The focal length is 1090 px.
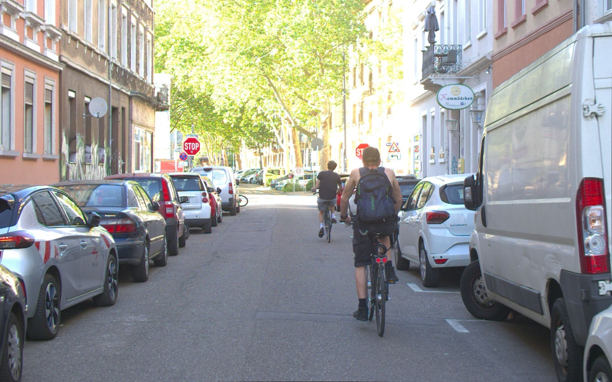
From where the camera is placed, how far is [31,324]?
25.9 feet

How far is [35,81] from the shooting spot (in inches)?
1020

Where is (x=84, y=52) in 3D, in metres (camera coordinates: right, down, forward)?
(-6.44, -3.95, 32.14)

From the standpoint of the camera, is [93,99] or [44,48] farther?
[93,99]

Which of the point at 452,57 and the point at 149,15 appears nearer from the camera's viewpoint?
the point at 452,57

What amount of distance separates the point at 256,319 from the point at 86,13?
22.8 m

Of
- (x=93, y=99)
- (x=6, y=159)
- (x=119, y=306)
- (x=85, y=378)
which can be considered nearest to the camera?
(x=85, y=378)

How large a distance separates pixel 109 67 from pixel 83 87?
432 centimetres

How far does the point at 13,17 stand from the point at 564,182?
18.7 meters

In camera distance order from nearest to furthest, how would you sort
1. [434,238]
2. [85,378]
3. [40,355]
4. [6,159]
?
[85,378], [40,355], [434,238], [6,159]

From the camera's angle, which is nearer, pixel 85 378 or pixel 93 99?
pixel 85 378

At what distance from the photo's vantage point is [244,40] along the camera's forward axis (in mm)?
75729

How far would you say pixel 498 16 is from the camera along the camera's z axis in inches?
1204

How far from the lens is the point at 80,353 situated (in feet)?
30.7

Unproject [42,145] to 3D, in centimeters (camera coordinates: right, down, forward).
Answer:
(-647, -102, 2704)

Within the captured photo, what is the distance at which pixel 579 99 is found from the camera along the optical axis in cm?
701

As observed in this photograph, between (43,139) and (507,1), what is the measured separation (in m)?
12.6

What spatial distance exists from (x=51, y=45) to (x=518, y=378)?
21.5 metres

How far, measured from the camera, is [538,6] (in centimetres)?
2549

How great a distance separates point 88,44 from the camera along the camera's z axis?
32312 mm

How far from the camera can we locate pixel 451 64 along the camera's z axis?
120ft

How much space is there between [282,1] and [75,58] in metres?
47.8

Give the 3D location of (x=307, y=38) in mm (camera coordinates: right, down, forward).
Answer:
(196, -9597, 70625)
